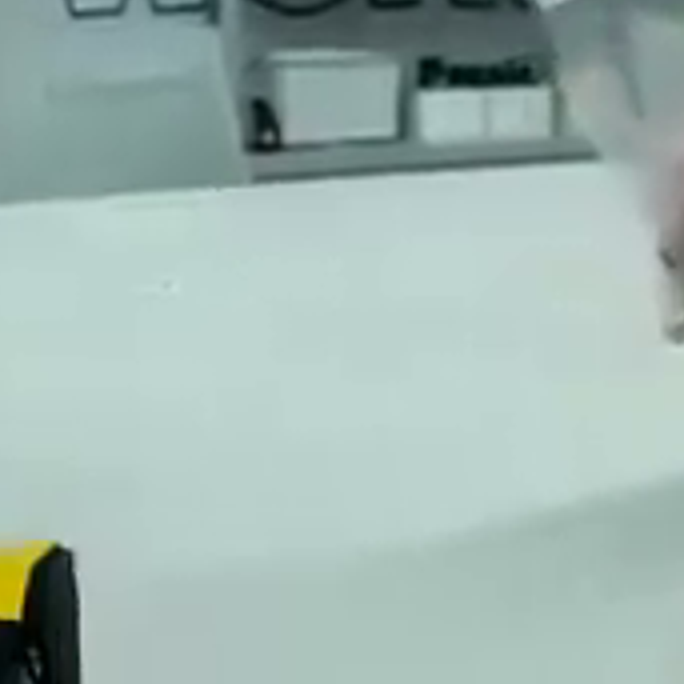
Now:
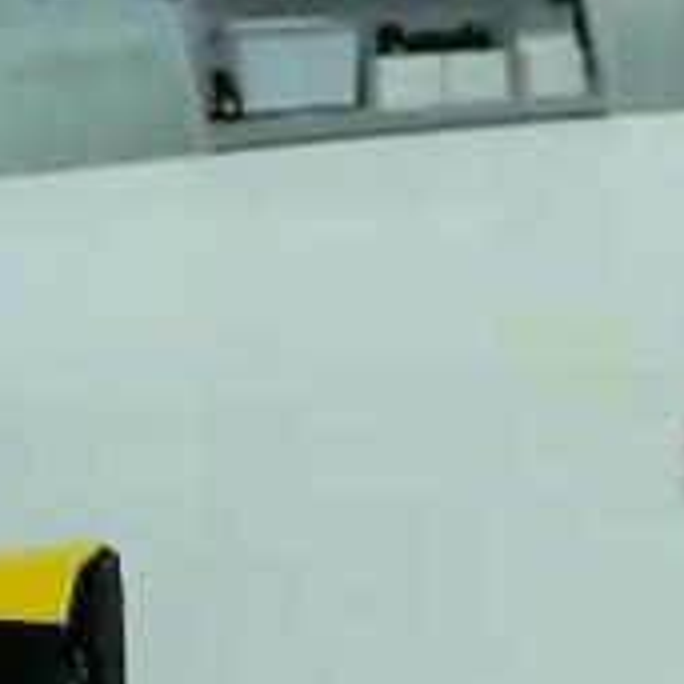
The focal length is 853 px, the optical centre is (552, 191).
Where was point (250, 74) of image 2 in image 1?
[290, 104]
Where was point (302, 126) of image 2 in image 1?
[341, 158]
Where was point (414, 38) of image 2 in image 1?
[456, 71]
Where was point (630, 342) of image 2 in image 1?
out of view
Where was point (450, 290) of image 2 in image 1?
[490, 338]
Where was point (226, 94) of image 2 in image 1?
[265, 123]
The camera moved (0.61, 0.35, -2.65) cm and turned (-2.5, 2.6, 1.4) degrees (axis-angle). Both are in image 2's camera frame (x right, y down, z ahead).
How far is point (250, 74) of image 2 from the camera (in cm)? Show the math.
Match in image 1: (290, 104)
Lens distortion: too large to triangulate
Depth ~ 237.8 cm
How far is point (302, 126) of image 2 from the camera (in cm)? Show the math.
Match in image 1: (341, 158)
Lens distortion: too large to triangulate
Depth ~ 240.0 cm
